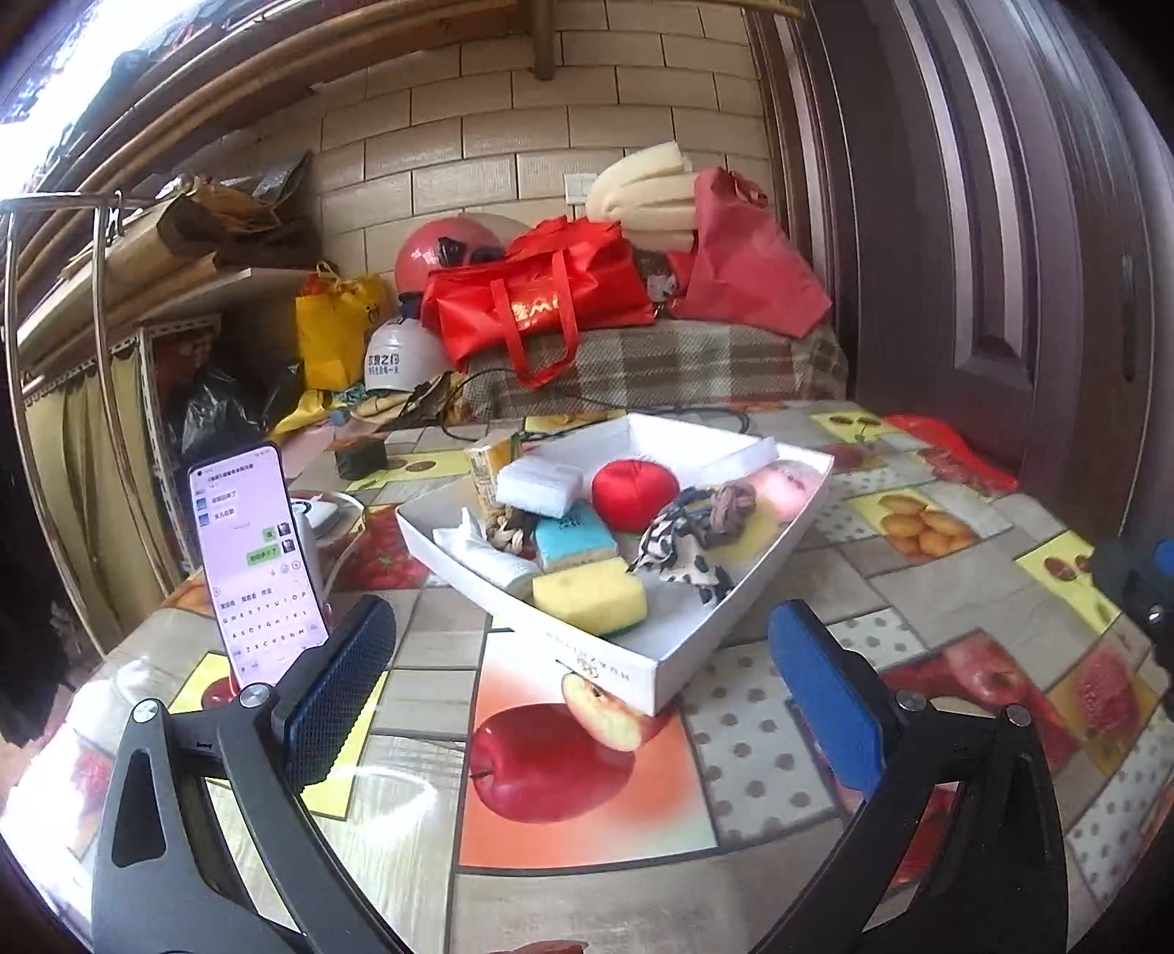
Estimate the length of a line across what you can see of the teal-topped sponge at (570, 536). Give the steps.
Actual size ≈ 4.9 cm
Endpoints: (535, 545), (606, 527)
Size in pixels = √((606 - 535)² + (545 - 527)²) = 73 px
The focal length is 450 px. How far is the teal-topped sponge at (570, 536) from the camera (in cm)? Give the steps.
Depth = focal length × actual size / size in pixels = 450 × 4.9 / 73 = 30.2 cm
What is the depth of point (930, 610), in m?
0.23
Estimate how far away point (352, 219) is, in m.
0.92
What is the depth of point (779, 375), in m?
0.74
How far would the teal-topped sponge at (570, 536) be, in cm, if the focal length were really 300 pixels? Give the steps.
Depth = focal length × actual size / size in pixels = 300 × 4.9 / 73 = 20.1 cm
